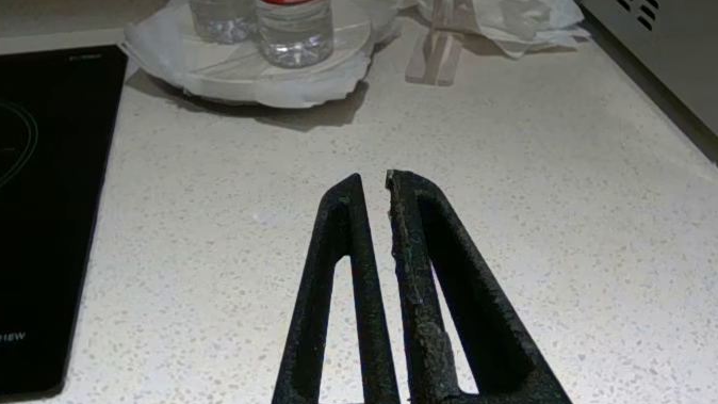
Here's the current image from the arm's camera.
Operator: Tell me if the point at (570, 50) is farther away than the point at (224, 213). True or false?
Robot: true
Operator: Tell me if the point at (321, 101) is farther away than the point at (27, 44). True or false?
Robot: false
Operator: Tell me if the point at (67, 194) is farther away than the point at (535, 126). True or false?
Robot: false
